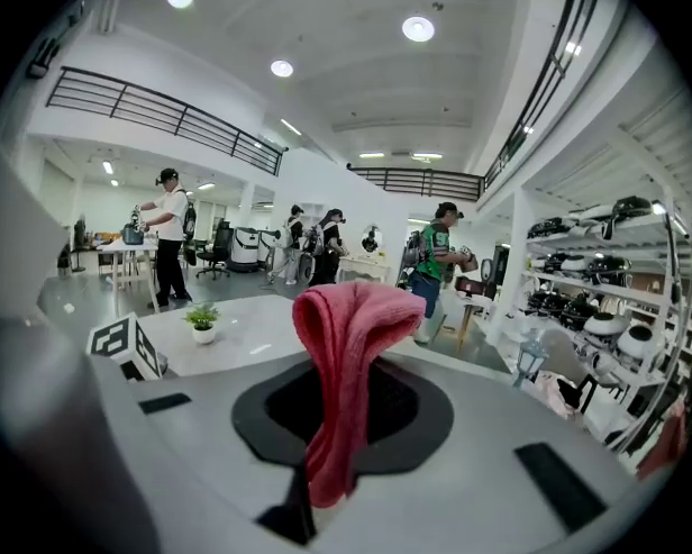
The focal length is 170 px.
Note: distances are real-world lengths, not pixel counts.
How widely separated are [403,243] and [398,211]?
673mm

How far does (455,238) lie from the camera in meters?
3.95

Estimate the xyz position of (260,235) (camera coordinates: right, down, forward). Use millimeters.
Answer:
(-2191, -1039, 3965)

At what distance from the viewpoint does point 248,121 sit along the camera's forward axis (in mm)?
3055

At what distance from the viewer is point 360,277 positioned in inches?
131.59

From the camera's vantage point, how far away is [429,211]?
410.5 centimetres

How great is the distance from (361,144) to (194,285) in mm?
6681

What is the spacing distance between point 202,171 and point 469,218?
21.447 feet

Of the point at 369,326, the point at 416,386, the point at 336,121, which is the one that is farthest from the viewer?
the point at 336,121

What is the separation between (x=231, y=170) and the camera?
119.41 inches

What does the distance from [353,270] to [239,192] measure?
3.91 m

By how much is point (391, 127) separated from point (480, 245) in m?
4.57

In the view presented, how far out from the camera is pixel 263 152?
3.60 metres

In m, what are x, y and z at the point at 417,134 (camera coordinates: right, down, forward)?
(2.310, -4.586, 4.166)

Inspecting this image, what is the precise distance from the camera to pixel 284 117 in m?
3.68

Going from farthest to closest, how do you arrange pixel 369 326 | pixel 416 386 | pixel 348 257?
pixel 348 257, pixel 369 326, pixel 416 386

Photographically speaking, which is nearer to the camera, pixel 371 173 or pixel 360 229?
pixel 360 229

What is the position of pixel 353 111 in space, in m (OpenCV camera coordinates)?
(0.216, -5.216, 3.987)

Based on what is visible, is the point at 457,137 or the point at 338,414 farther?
the point at 457,137

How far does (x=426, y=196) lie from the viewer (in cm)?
410.6

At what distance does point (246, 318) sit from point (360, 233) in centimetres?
323.9

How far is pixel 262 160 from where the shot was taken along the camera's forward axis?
3.70 m
